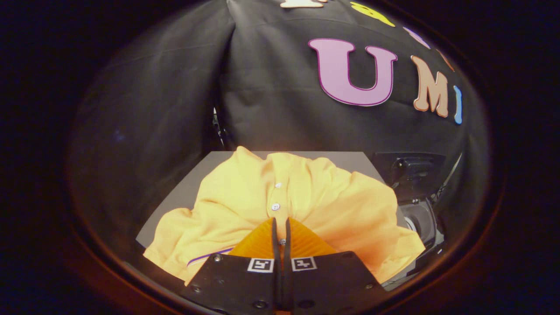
What's the camera depth reading for the grey table at (183, 193)?
A: 8.7 inches
B: 12.6 inches
=> A
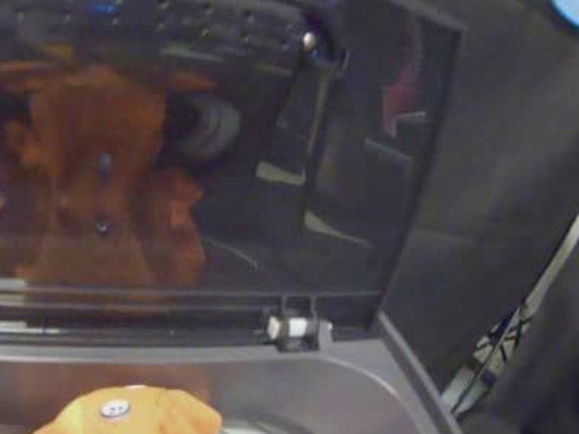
What's the camera depth reading for point (268, 220)?
A: 10.3 inches
B: 6.5 inches
C: 16.3 inches
=> A
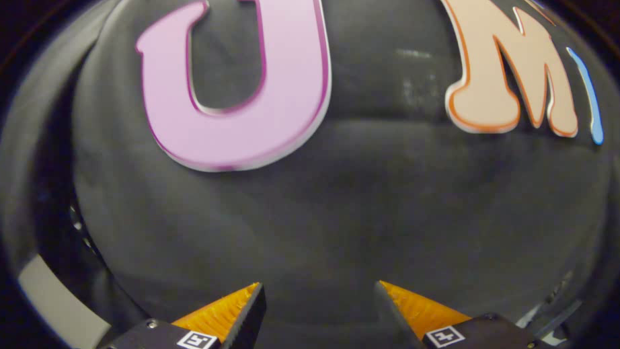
What's the camera depth reading for point (289, 156)?
A: 5.8 inches
B: 9.2 inches
C: 2.4 inches
D: 3.7 inches
=> B
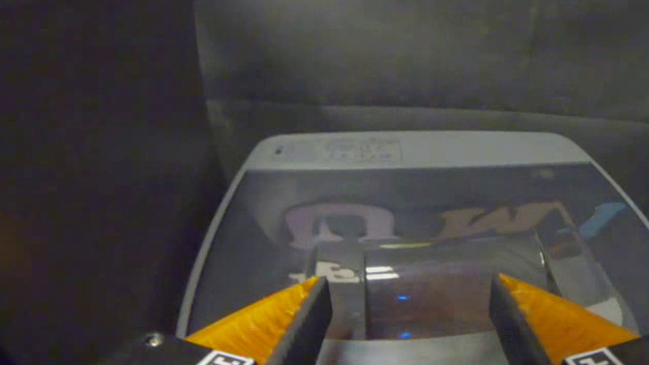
What's the camera depth reading for point (449, 36)?
A: 15.4 inches
B: 7.9 inches
=> A
